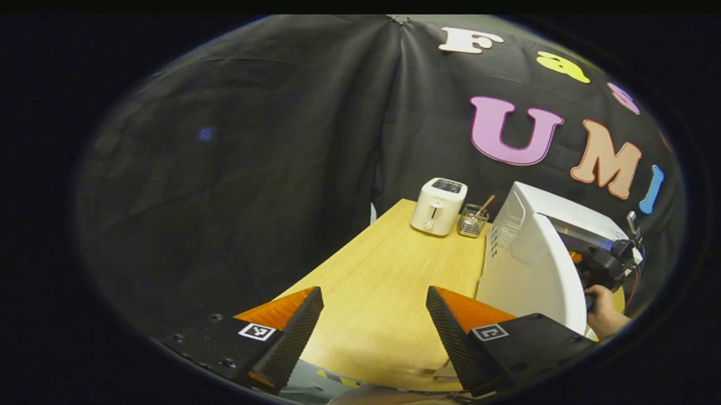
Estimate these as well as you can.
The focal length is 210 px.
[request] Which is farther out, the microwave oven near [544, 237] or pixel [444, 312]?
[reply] the microwave oven near [544, 237]
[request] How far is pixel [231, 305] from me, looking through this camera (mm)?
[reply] 443 mm
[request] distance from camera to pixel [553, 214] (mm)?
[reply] 253 mm
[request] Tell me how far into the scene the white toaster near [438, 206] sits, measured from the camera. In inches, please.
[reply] 20.6 in
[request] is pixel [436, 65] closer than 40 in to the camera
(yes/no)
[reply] yes
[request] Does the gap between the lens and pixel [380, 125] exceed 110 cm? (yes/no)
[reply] no
